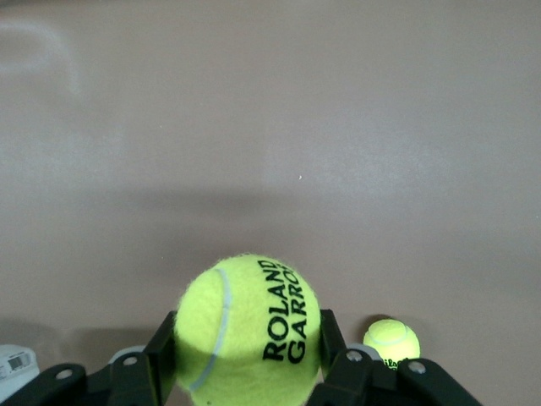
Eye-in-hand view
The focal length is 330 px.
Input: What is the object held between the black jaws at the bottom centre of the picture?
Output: A tennis ball
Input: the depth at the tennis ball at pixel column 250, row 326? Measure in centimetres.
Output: Close to 11.6 centimetres.
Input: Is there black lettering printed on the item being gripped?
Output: Yes, there is
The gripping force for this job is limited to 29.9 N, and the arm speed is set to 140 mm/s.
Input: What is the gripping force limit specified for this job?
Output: The gripping force is limited to 29.9 N.
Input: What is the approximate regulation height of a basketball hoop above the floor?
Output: About 3.05 metres (10 feet)
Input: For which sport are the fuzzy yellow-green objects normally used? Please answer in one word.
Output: Tennis
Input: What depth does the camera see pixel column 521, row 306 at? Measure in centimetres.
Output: 43.1 centimetres, roughly.
